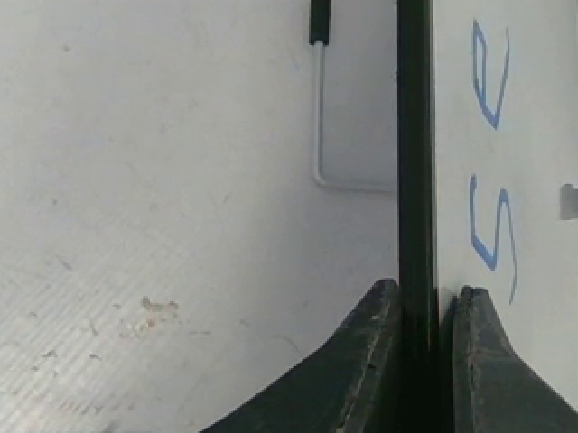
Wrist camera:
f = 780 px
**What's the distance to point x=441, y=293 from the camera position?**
12.8 centimeters.

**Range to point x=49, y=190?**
36.9 centimeters.

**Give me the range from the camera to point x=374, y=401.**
9.0 centimeters.

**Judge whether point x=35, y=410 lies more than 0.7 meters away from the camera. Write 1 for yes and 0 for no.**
0

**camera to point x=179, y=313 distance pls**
36.8 centimeters.

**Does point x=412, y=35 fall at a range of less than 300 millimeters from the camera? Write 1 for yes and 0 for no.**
1

